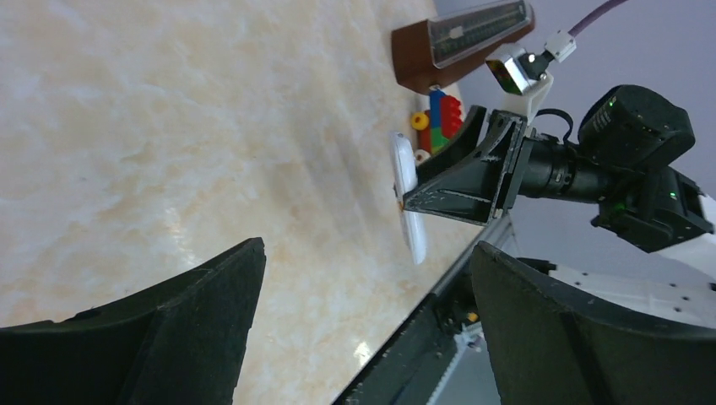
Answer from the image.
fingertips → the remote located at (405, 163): 18.8 cm
